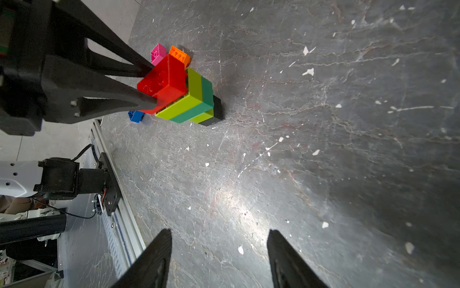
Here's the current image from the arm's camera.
> Suppose the image is a map with north at the bottom. Is the pink square plastic brick at pixel (158, 53) north of the green toy brick at pixel (192, 98)?
no
> Would the pink square plastic brick at pixel (158, 53) survive a crop that discards everything to the left of the gripper?
no
> To protect a centred gripper from the pink square plastic brick at pixel (158, 53), on which side should a bumper pad go, right or left?
left
